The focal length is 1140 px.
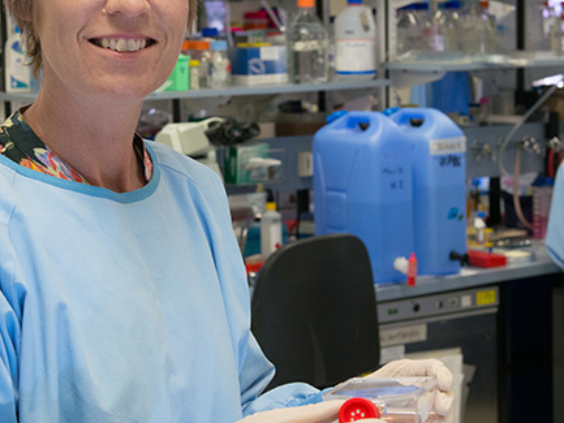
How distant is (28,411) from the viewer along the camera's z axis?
1046 mm

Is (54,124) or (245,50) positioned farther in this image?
(245,50)

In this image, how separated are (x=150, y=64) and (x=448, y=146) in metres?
2.39

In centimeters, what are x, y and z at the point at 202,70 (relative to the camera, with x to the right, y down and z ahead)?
(-25, -44, 354)

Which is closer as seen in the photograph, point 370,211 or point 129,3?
point 129,3

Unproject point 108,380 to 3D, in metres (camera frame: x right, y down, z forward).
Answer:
(-0.16, 0.16, 1.09)

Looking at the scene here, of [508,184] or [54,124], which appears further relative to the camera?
[508,184]

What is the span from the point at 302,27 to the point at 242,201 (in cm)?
66

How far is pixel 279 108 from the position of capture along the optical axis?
416cm

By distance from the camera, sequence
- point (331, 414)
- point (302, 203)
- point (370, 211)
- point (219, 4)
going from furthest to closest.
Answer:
point (219, 4) > point (302, 203) > point (370, 211) > point (331, 414)

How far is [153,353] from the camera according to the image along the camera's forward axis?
1131mm

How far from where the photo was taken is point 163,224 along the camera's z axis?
123 centimetres

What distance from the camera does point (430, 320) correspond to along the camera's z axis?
3.39m

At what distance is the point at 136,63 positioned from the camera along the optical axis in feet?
3.71

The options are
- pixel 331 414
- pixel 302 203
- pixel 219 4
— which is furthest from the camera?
pixel 219 4

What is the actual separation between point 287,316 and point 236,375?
1.52 meters

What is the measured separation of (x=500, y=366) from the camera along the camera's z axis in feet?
11.6

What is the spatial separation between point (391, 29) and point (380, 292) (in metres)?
1.11

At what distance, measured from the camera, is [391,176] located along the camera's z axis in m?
3.35

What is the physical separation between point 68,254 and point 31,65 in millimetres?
274

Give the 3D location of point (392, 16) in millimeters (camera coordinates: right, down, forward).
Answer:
(383, -676, 3938)

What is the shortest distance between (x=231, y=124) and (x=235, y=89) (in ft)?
0.72

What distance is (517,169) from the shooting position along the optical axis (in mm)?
4247
